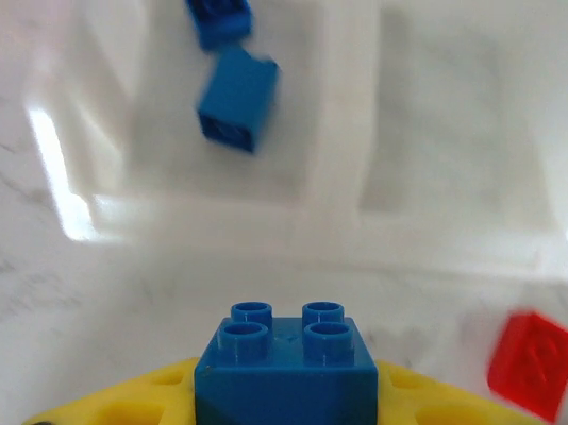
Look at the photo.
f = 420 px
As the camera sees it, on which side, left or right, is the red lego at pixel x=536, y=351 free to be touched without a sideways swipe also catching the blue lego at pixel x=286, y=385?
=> Right
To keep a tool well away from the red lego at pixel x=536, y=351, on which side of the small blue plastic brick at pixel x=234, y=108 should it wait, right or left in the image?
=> Left
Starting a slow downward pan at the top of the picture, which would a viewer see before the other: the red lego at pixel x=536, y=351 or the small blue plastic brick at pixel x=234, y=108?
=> The small blue plastic brick
